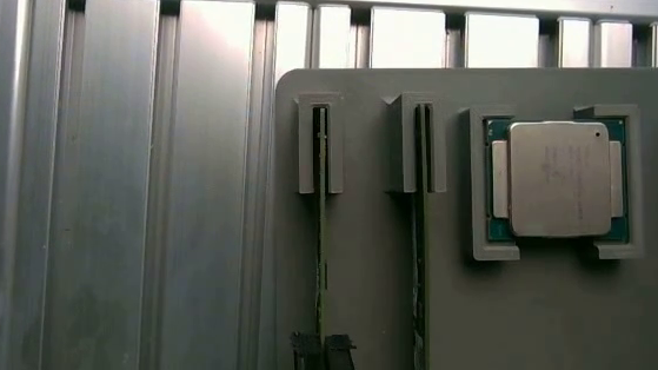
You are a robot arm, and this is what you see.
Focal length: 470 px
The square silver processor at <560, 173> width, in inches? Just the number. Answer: 1.5
